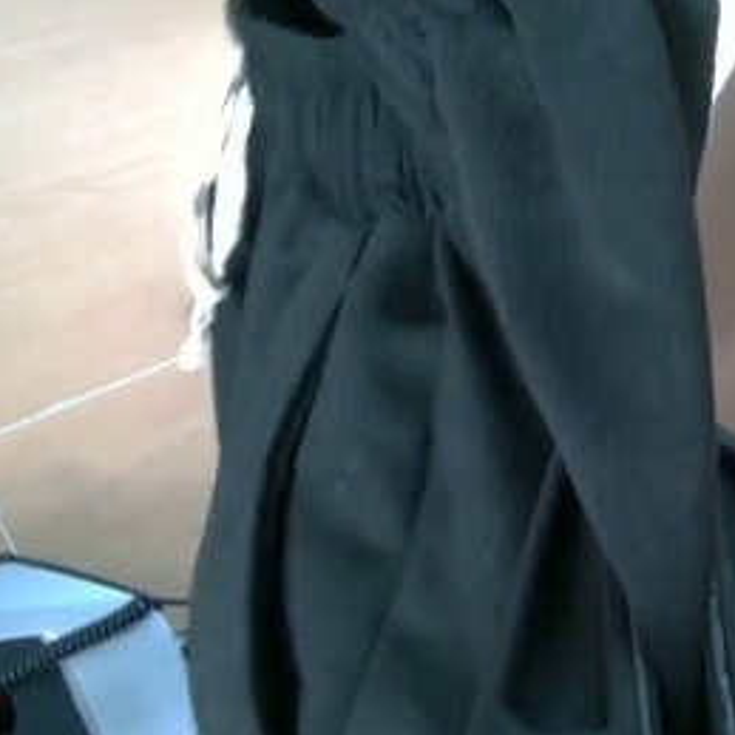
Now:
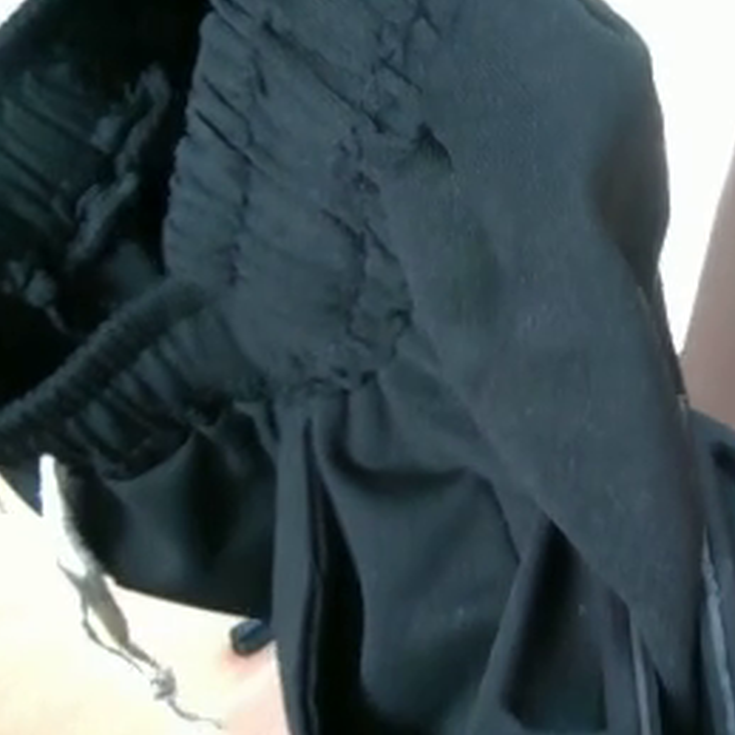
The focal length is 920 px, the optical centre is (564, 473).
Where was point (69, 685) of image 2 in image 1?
[27, 308]
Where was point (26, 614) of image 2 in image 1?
out of view
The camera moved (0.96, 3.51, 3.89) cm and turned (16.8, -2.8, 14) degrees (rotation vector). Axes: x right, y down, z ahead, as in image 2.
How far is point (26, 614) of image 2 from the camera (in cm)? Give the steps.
Same point in image 1: out of view, so can't triangulate
Depth by eye ≈ 128.7 cm
